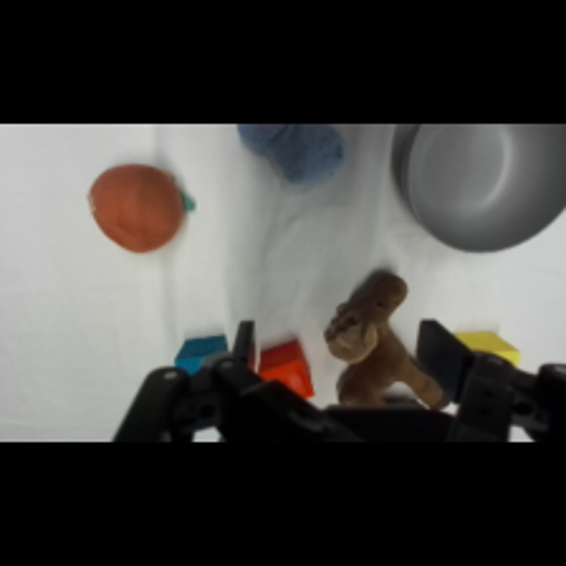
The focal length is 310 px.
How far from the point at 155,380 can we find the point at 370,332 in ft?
0.96

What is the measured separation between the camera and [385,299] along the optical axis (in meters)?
0.37

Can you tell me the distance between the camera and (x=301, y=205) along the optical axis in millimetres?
370

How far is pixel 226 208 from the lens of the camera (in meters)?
0.37

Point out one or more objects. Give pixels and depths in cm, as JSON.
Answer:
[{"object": "yellow cube", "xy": [486, 344], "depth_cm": 39.7}]

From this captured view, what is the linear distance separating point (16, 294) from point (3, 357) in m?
0.10

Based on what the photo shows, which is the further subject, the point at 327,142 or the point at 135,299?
the point at 135,299

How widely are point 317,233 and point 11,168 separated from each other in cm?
36.2

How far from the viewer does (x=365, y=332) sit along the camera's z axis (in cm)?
35.6

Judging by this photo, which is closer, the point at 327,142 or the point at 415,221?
the point at 327,142

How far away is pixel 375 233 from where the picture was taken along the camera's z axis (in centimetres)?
38.3

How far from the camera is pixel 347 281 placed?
0.40 meters

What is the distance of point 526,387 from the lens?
0.338ft

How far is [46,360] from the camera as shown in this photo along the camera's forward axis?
42.9 cm

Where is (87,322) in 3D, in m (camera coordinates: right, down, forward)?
(-0.266, 0.048, 0.413)

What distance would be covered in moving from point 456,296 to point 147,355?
0.43m

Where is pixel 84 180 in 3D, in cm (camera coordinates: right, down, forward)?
(-23.2, -12.4, 35.6)

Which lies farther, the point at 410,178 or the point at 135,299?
the point at 135,299
